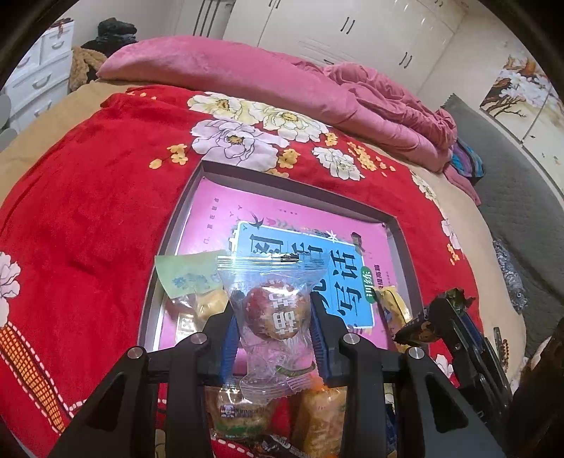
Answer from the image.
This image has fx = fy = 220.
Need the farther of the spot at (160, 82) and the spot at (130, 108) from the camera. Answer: spot at (160, 82)
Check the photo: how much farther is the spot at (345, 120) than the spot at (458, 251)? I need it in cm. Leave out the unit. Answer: 14.6
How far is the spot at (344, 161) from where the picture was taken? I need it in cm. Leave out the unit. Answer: 38.7
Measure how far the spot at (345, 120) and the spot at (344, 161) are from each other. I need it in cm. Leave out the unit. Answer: 24.2
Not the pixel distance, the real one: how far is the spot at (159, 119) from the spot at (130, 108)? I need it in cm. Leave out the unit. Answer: 8.3
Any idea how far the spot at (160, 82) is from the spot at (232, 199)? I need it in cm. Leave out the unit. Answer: 45.7
